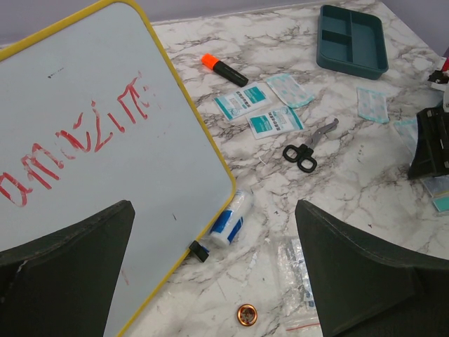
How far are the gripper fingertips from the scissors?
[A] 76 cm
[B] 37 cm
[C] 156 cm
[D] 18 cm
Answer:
[B] 37 cm
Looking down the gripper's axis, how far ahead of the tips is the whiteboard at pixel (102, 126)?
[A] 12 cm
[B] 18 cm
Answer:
[A] 12 cm
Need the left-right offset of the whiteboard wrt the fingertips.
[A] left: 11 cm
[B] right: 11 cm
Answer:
[A] left: 11 cm
